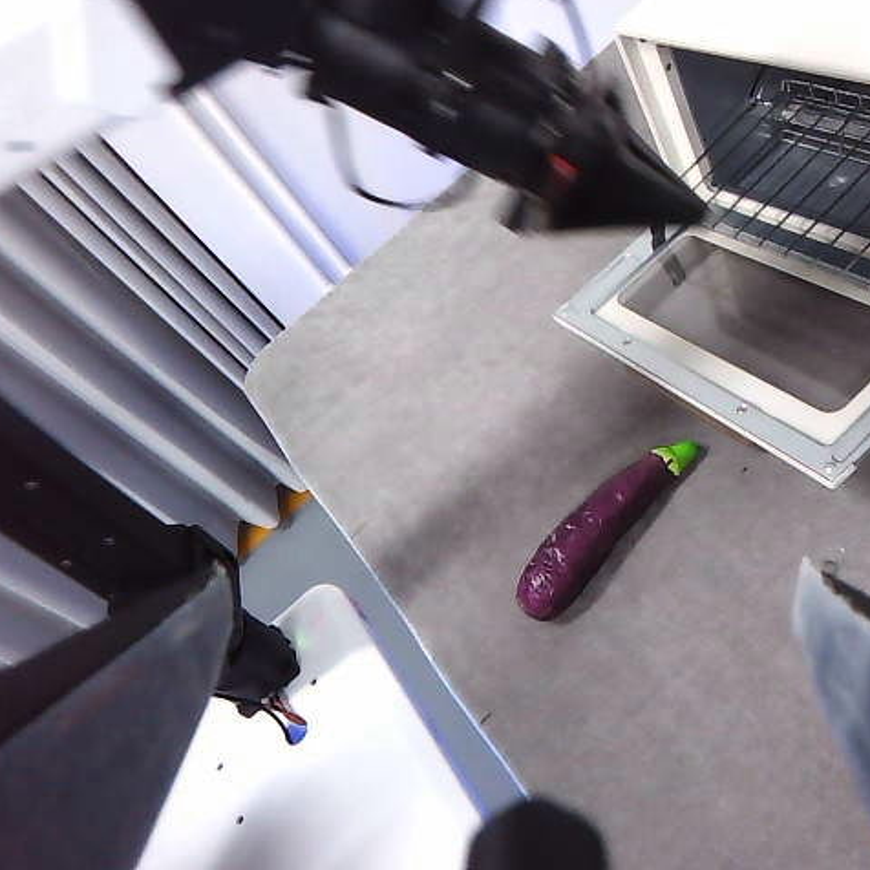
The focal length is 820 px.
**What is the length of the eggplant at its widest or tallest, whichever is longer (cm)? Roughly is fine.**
Around 16 centimetres.

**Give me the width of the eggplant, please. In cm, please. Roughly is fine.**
Around 4 centimetres.

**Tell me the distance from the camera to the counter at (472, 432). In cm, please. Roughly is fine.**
Around 72 centimetres.

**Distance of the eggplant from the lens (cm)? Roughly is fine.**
Around 56 centimetres.

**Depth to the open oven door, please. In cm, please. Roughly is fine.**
Around 63 centimetres.

